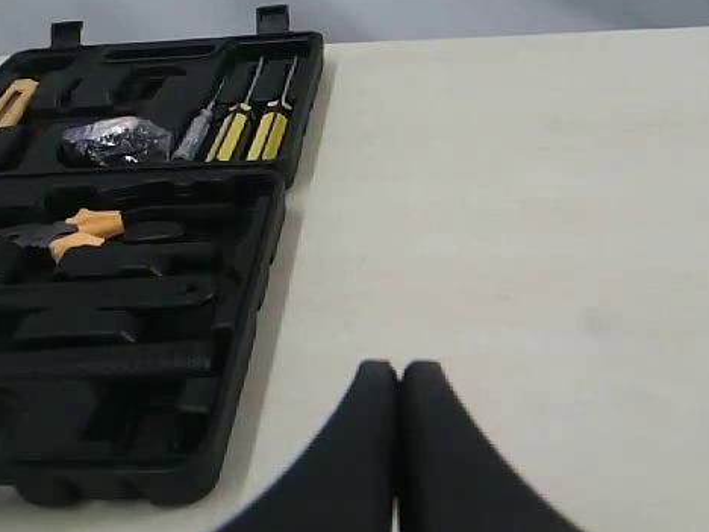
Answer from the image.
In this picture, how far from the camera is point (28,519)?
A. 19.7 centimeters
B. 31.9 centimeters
B

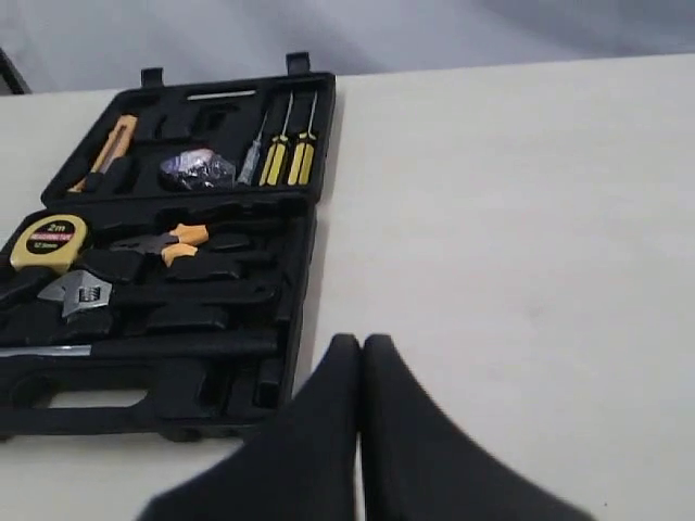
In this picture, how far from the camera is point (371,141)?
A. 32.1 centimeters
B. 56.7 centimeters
B

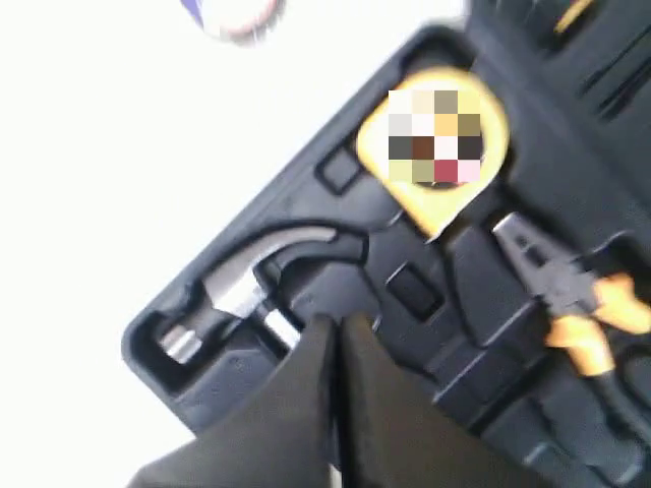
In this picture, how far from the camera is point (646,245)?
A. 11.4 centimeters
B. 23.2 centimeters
B

